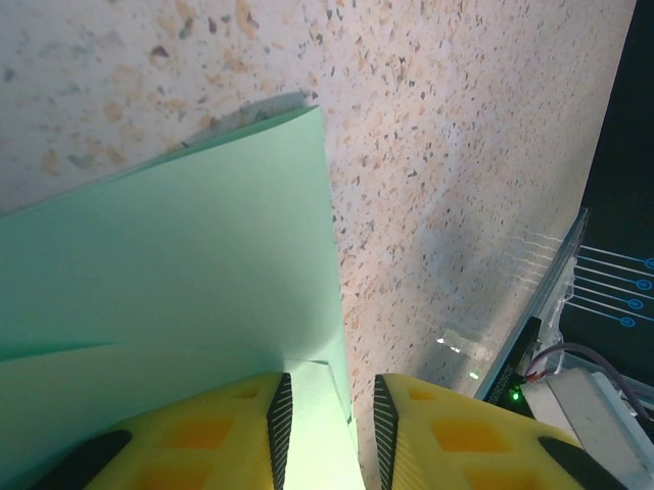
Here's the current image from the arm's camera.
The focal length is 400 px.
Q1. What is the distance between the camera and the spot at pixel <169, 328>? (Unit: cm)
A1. approx. 6.6 cm

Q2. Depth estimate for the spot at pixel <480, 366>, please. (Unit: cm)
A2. approx. 28.8 cm

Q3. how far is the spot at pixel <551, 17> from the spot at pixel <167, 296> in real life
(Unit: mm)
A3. approx. 208 mm

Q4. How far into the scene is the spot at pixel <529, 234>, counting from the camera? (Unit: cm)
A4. approx. 28.4 cm

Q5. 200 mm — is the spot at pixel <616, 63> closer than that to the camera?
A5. no

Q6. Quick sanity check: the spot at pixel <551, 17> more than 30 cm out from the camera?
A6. no

